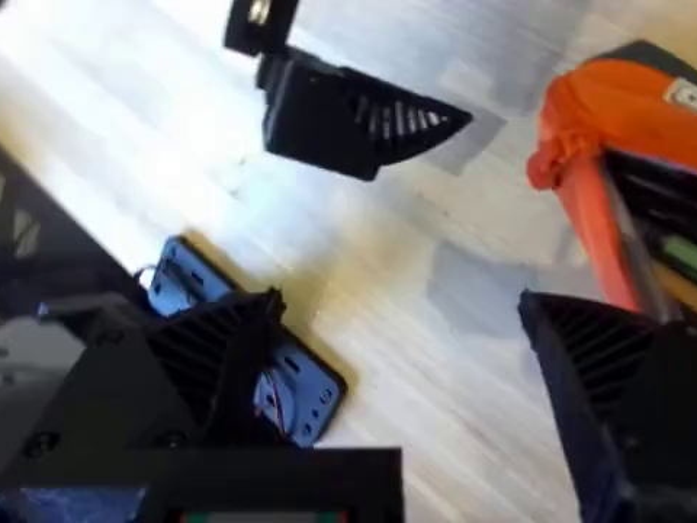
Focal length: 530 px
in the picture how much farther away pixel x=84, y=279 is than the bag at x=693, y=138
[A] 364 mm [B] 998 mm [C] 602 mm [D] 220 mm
[A]
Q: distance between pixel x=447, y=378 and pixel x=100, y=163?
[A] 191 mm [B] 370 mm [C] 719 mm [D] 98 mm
[B]
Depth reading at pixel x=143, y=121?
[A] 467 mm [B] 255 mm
[A]
